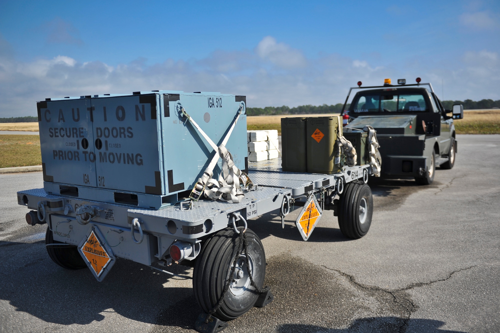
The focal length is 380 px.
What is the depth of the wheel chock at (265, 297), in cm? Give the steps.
Edge pixels: (269, 286), (258, 307)
Actual size ≈ 23.3 cm
Apparent size = √((269 - 258)² + (307 - 286)²) = 24 px
Distance from the camera = focal length · actual size / apparent size = 380 · 23.3 / 24 = 368.9 cm
